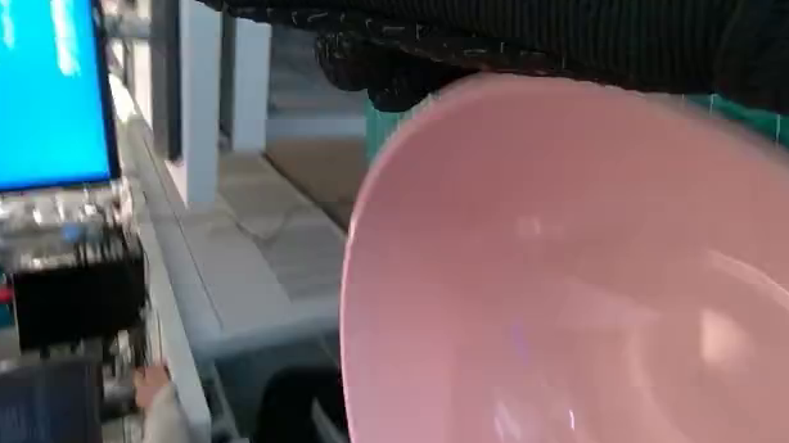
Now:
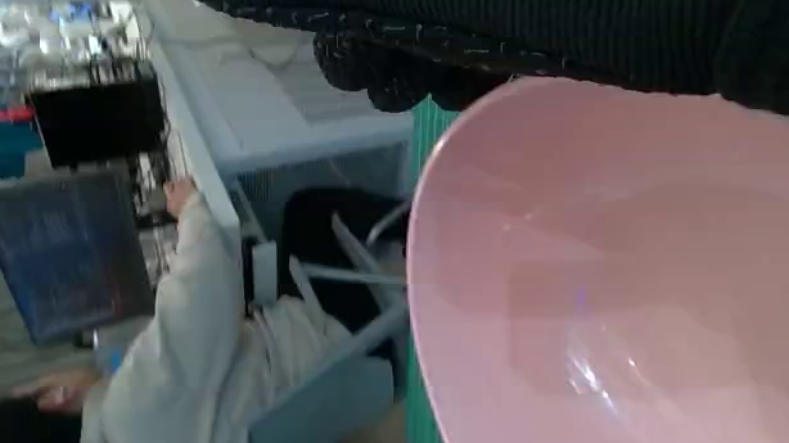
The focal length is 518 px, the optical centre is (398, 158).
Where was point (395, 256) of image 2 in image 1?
out of view
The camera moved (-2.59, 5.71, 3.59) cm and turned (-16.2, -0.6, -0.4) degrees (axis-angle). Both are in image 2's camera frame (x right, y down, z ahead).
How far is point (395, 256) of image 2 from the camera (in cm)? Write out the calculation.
Match in image 1: out of view, so can't triangulate
Depth: about 126.6 cm
